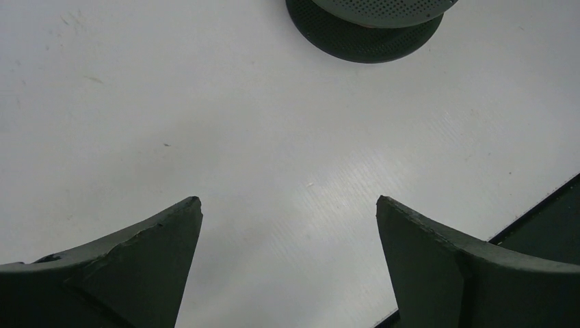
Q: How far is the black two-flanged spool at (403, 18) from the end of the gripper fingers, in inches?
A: around 9.1 in
